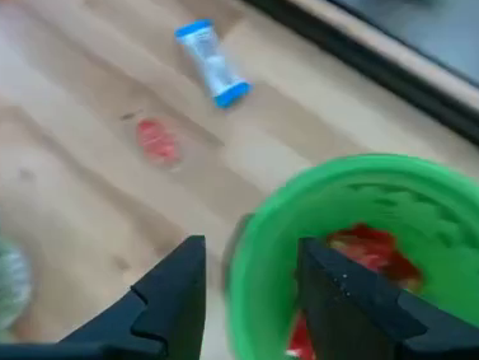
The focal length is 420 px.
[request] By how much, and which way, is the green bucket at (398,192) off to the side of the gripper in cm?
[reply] 10.1 centimeters to the right
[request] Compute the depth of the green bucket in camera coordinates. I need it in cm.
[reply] 26.4 centimeters
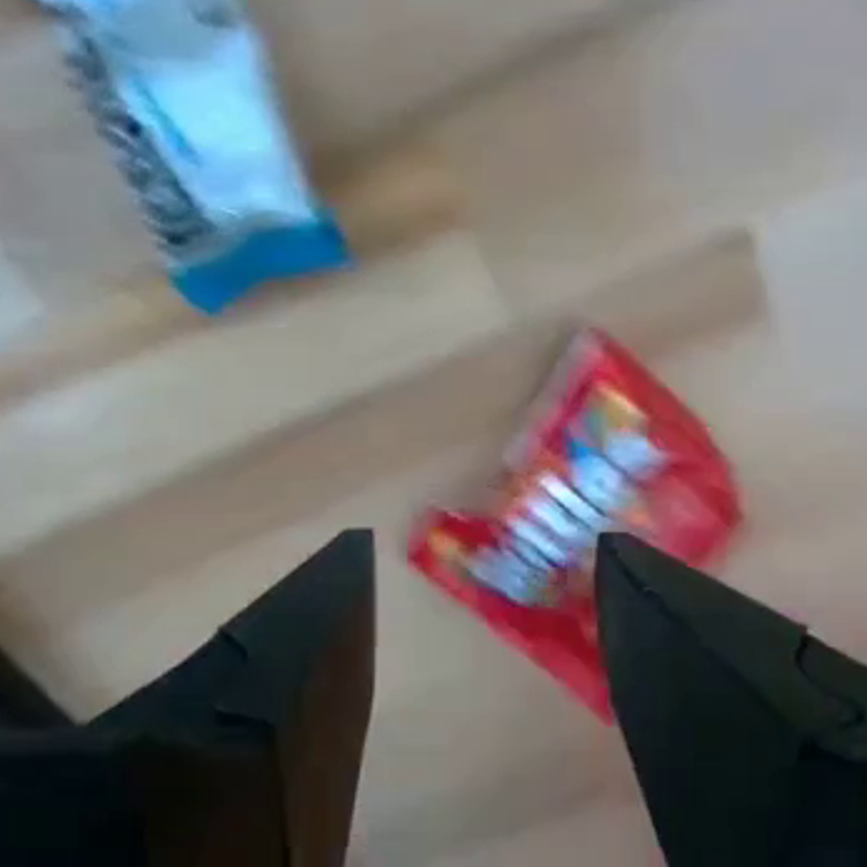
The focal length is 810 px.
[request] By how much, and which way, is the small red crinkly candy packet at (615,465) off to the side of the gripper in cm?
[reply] 3.1 centimeters to the right
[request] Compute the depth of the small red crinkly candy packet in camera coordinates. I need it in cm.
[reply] 16.8 centimeters
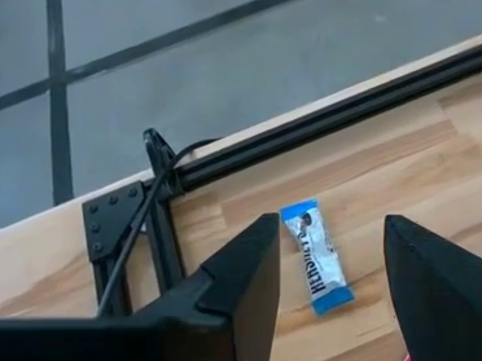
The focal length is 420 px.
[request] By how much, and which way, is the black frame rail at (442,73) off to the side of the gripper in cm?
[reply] 13.2 centimeters to the right
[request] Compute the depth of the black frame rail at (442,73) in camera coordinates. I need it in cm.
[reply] 40.8 centimeters
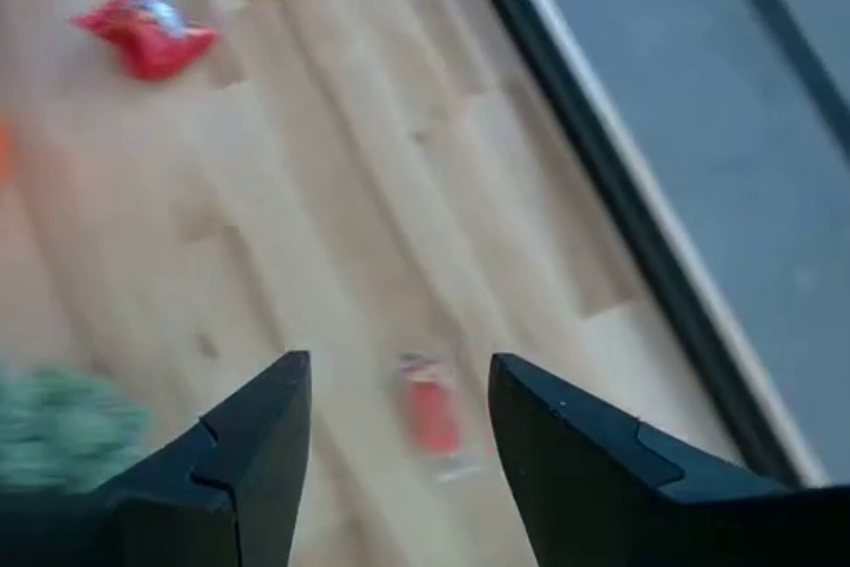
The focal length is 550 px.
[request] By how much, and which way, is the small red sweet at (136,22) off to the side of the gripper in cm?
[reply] 15.9 centimeters to the left
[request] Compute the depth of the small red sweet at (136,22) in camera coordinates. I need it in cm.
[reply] 35.6 centimeters
